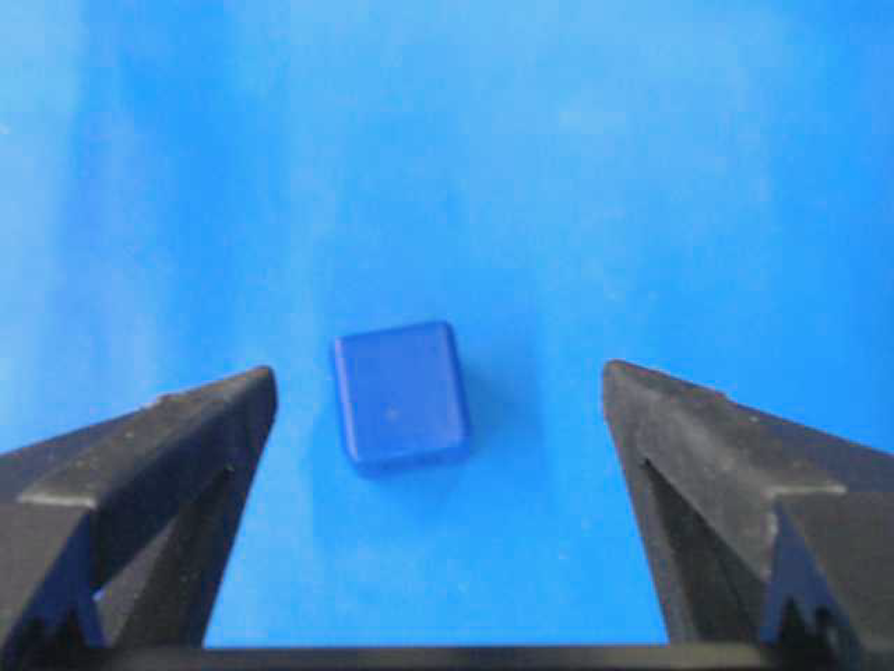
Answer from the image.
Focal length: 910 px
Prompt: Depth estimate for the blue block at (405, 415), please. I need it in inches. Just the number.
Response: 11.0

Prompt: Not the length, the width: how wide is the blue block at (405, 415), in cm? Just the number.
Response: 3.7

